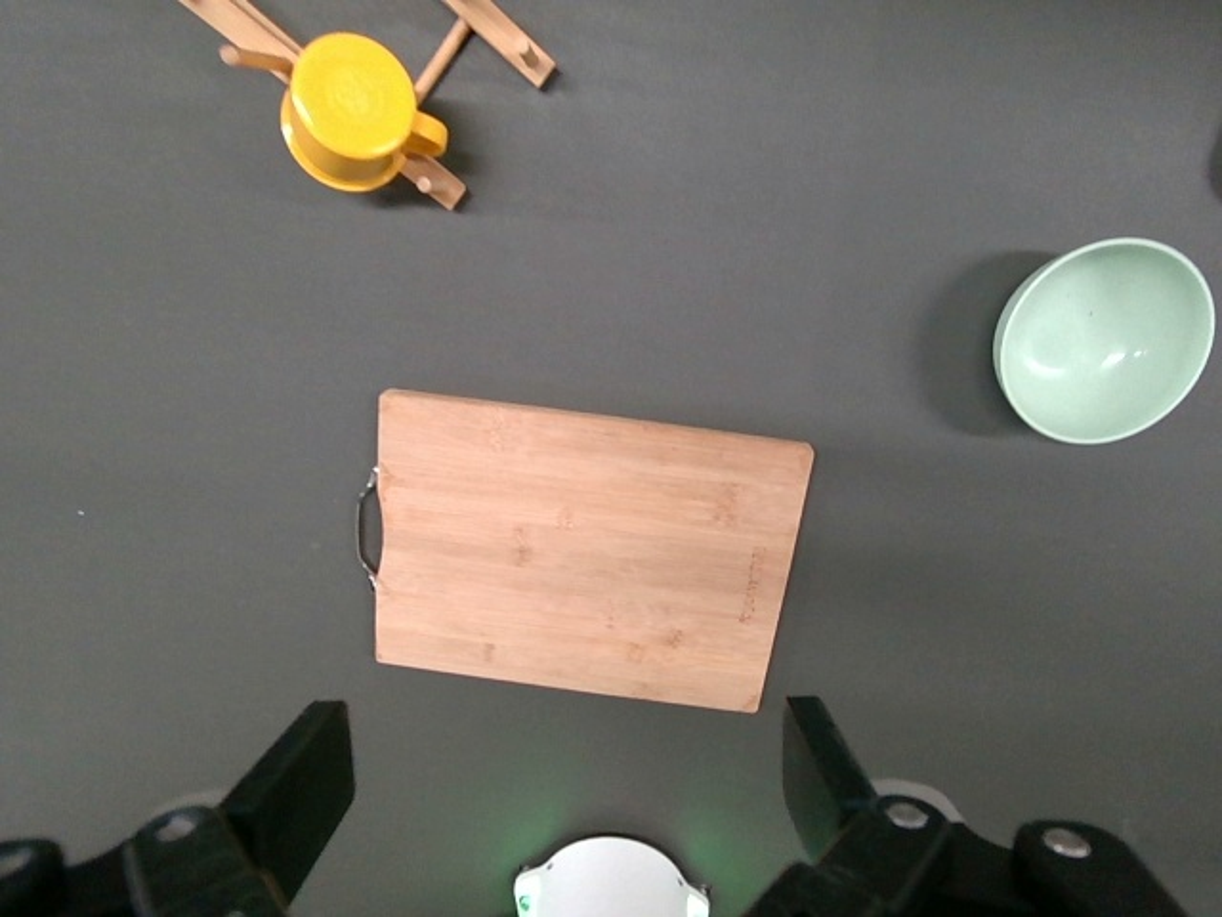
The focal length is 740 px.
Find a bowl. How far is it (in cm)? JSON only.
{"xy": [1108, 341], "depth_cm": 51.9}
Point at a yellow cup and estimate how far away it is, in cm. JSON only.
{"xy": [352, 109], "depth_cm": 41.2}
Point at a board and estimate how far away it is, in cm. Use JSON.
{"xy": [581, 551], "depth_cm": 58.8}
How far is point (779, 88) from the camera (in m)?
0.493
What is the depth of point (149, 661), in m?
0.655
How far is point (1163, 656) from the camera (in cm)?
60.6
